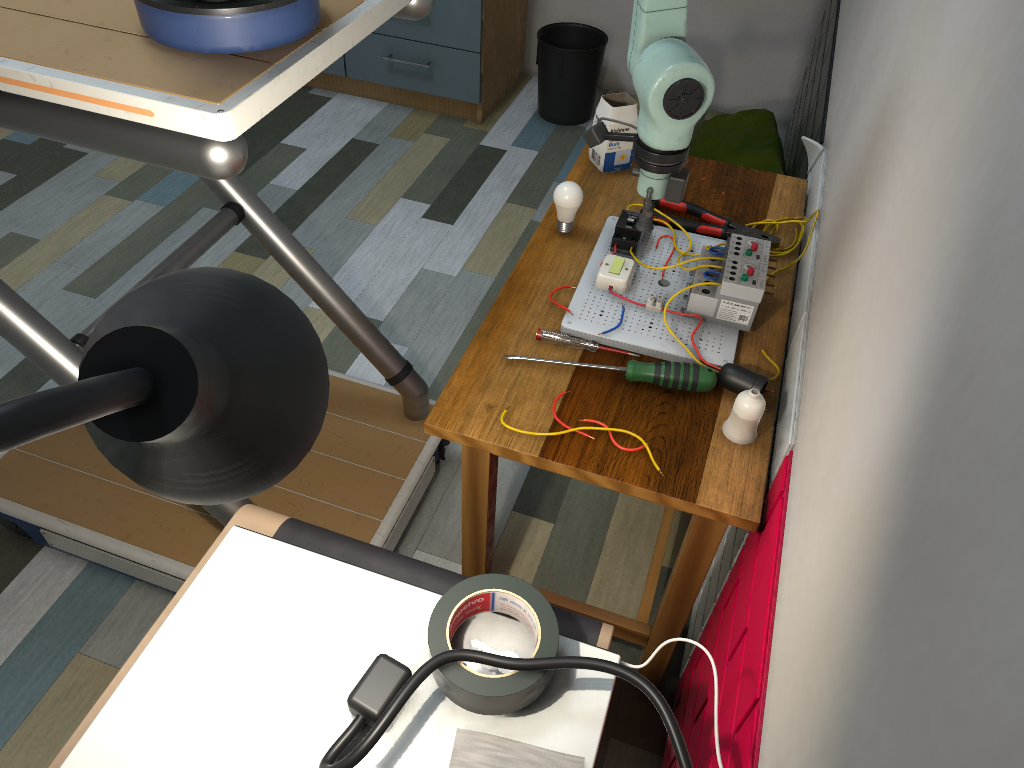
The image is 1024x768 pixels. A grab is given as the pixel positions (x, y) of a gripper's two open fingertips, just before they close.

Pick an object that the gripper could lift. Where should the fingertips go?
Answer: [[546, 200], [587, 207]]

